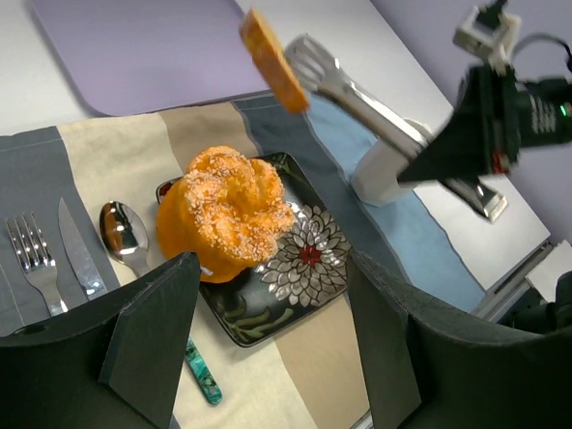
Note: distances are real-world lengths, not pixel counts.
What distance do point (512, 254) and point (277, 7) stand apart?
23.72 inches

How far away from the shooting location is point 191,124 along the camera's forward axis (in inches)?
18.26

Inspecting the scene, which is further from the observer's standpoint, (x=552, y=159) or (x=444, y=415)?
(x=552, y=159)

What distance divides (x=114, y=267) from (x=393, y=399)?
0.327m

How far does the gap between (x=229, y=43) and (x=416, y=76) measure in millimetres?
421

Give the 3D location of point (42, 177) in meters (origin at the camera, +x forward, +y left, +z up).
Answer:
(0.359, 0.233, 0.036)

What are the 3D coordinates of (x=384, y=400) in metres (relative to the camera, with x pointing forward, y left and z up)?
(0.092, -0.024, -0.046)

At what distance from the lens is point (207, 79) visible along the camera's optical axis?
0.524 metres

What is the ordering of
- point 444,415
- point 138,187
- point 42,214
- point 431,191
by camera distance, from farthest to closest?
point 431,191, point 138,187, point 42,214, point 444,415

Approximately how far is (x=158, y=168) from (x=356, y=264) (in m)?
0.350

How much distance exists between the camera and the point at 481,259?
59.0 cm

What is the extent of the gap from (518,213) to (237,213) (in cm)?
58.7

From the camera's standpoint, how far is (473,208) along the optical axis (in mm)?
358

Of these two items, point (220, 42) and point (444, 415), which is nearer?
point (444, 415)

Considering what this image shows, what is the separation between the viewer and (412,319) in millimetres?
77

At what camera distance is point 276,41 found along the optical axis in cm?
35.6

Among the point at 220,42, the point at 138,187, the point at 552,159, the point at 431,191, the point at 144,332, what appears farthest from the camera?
the point at 552,159

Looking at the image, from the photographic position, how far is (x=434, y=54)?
814 millimetres

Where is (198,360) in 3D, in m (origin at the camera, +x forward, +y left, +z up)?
(0.337, 0.079, -0.131)

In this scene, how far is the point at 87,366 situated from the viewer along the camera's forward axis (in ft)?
0.216

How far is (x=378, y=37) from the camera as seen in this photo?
80.4 cm

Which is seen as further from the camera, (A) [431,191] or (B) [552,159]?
(B) [552,159]

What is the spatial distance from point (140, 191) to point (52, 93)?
5.98 inches
